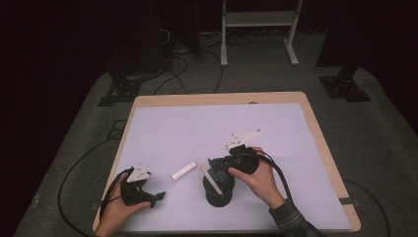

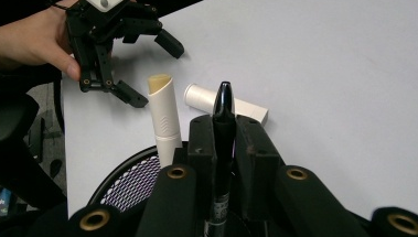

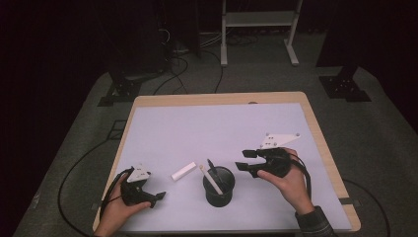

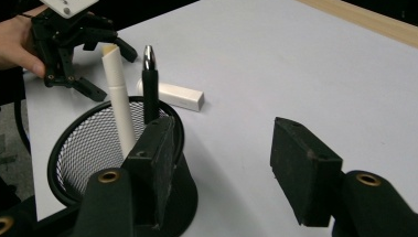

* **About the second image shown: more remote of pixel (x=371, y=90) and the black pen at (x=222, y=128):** Pixel (x=371, y=90)
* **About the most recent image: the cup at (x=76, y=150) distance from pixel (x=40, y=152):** 0.150 meters
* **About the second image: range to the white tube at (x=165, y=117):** 0.093 meters
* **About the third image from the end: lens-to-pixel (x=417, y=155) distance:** 0.205 meters
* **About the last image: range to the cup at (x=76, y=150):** 0.173 meters
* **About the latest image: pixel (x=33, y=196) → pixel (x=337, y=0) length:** 0.656 meters
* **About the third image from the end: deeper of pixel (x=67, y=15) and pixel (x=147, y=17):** Pixel (x=147, y=17)
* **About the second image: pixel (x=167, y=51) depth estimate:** 0.328 meters
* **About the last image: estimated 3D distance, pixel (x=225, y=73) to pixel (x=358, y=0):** 1.548 meters
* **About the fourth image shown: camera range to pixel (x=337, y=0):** 0.497 meters
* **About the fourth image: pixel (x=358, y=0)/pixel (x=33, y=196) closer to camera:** Pixel (x=33, y=196)
